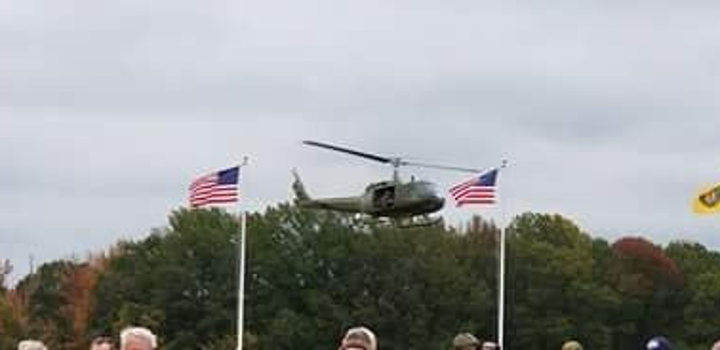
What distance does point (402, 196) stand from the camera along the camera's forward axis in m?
49.2

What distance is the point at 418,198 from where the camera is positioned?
162 feet

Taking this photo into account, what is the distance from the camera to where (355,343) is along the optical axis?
1212 cm

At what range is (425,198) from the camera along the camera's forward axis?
49.3m

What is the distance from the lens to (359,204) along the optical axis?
5089cm
